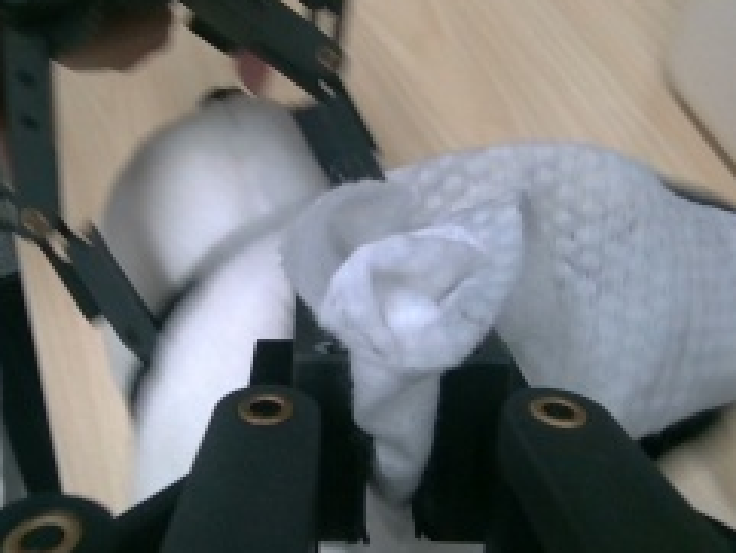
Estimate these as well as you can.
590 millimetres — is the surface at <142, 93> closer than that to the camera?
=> yes
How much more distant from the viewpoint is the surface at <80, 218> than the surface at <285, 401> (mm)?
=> 262 millimetres
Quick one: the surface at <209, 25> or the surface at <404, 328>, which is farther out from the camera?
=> the surface at <209, 25>
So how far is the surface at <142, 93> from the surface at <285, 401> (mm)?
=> 342 millimetres
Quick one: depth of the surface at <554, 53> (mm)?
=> 355 millimetres
